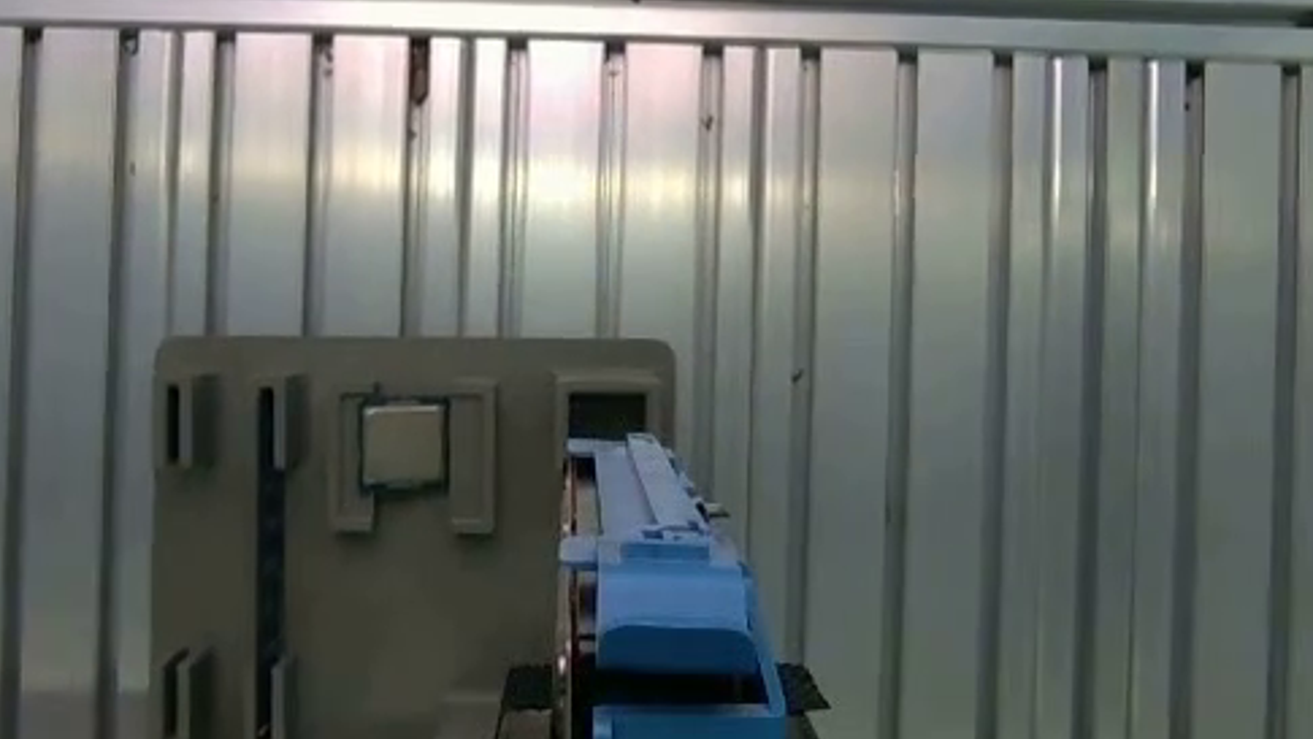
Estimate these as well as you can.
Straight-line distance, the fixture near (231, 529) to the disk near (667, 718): 34.1 centimetres.
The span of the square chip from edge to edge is 3.1 centimetres.
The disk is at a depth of 12.3 centimetres.
